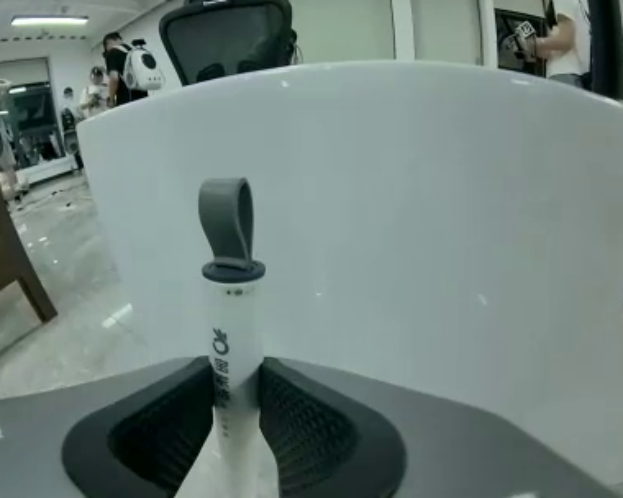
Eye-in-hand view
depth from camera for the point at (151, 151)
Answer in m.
Approximately 0.207 metres
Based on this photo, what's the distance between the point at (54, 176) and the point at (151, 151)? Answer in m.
Approximately 5.433 metres
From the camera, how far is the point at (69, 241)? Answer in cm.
Approximately 99.1 centimetres
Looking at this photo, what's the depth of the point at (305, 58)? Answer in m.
Approximately 2.641 metres
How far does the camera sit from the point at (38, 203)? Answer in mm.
Approximately 1630 millimetres
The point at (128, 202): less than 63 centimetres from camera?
Yes
